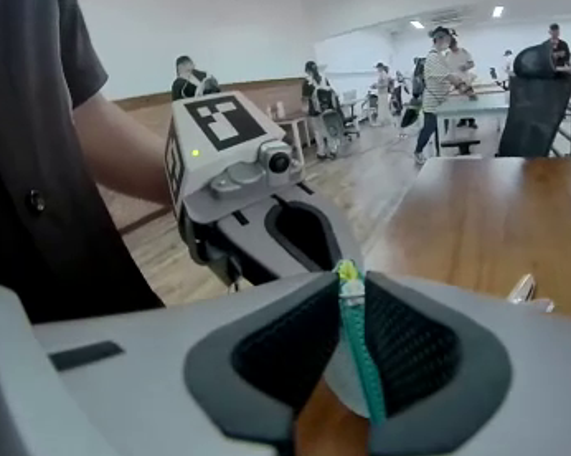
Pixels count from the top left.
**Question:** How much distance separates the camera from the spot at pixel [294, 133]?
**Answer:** around 356.9 centimeters

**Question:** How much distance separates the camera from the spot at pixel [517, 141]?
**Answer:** around 84.8 centimeters

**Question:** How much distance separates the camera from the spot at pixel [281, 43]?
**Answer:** around 349.4 centimeters

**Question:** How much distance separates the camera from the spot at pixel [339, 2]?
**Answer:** around 307.5 centimeters

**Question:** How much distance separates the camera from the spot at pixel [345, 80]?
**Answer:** around 444.1 centimeters

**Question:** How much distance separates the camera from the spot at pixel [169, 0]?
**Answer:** around 224.8 centimeters

